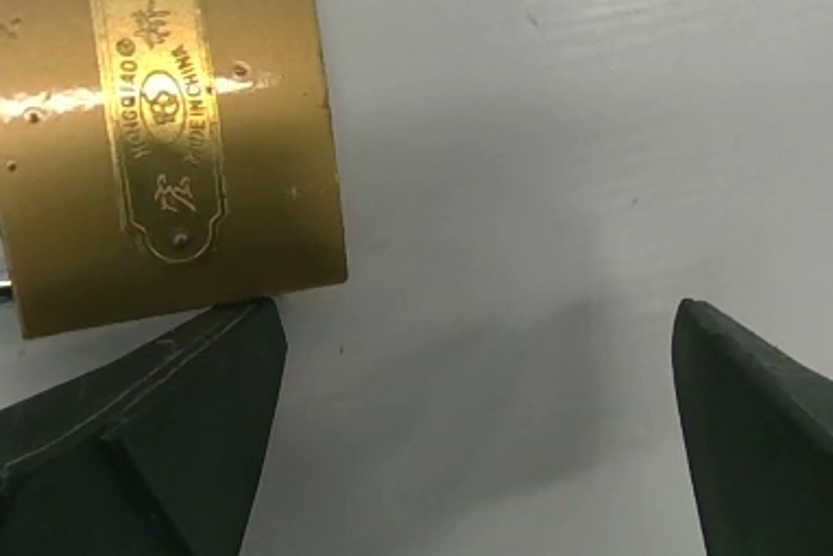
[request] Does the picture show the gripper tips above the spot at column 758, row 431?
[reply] Yes.
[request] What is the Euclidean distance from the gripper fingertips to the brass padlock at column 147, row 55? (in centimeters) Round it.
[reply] My estimate: 7 centimeters.
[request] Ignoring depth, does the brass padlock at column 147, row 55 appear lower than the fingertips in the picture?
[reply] No.
